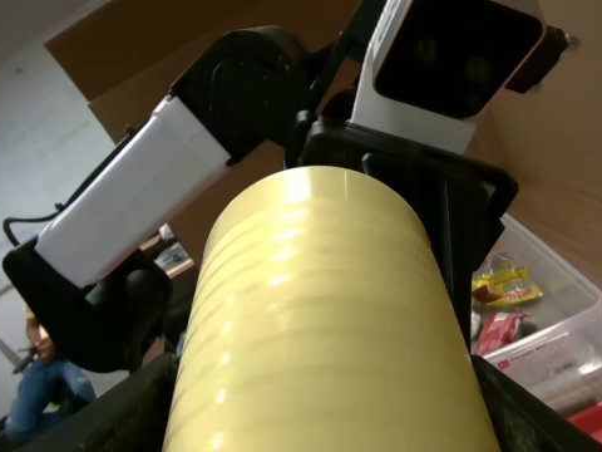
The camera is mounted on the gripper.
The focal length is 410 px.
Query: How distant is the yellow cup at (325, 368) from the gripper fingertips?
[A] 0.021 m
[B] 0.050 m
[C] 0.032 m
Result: C
